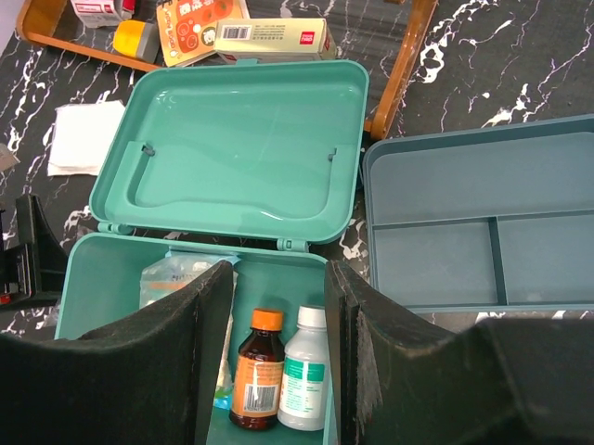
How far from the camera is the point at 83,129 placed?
43.8 cm

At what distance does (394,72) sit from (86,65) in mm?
400

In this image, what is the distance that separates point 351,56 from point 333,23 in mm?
46

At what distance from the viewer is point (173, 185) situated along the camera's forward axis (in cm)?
31.4

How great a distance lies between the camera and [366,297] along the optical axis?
0.10 metres

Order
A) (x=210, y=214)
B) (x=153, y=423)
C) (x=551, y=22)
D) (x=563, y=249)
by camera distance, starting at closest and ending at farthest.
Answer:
(x=153, y=423) < (x=210, y=214) < (x=563, y=249) < (x=551, y=22)

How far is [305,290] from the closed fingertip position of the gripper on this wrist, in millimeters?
210

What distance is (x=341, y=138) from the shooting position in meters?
0.29

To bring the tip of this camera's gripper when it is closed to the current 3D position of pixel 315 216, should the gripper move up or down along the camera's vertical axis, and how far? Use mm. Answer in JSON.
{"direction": "up", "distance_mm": 24}

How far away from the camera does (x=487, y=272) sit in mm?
320

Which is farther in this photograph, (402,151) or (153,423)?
(402,151)

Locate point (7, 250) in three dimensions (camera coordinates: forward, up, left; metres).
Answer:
(0.335, -0.023, 0.269)

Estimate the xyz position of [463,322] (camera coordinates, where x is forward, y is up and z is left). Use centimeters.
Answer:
(32.0, -8.5, -14.6)

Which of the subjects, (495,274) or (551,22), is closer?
(495,274)

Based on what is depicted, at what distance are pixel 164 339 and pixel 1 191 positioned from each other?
55.2 centimetres

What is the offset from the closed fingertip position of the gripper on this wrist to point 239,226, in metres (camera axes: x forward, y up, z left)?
(0.119, 0.016, 0.034)

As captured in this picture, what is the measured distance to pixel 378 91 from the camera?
369 millimetres

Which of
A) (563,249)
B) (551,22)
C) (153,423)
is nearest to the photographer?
(153,423)

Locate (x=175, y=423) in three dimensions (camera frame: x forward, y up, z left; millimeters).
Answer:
(78, -43, 26)

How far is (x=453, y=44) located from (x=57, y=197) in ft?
1.60

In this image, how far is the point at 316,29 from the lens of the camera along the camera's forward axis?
32.8 cm

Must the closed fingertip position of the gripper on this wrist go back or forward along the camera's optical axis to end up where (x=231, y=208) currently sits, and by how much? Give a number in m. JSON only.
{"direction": "forward", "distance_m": 0.132}

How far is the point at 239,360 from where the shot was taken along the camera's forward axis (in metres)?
0.32

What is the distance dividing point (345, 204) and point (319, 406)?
169 millimetres

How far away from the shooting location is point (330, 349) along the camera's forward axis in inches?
5.12

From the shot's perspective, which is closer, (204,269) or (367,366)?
(367,366)

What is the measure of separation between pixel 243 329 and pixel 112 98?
13.04 inches
